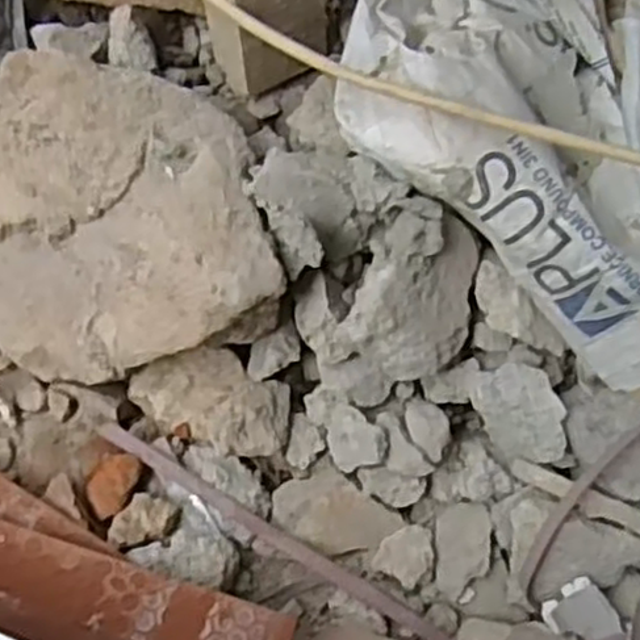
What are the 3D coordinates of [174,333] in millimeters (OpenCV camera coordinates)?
(-74, 6, 481)

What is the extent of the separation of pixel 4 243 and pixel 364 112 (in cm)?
20.6

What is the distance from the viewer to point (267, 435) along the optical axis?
0.520 meters

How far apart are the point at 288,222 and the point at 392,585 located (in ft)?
0.722

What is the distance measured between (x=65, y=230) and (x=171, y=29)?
0.150m

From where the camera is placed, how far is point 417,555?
1.713ft

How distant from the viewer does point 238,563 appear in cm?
52.2

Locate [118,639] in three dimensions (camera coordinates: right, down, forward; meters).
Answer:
(-0.100, 0.162, 0.485)

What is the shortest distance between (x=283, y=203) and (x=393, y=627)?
24.9 cm

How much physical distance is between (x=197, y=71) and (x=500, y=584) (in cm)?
35.1

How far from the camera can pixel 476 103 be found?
437 mm

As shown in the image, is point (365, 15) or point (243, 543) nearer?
point (365, 15)

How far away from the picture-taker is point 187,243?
1.536 ft

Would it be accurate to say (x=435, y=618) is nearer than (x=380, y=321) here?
No

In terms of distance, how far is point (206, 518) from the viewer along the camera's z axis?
1.740ft

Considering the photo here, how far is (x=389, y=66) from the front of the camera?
1.547ft

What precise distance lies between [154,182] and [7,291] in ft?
0.363

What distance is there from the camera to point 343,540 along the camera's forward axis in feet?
1.722

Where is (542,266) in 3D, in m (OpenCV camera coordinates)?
(0.113, -0.028, 0.447)

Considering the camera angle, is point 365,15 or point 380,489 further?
point 380,489

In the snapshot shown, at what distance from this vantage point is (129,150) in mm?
480
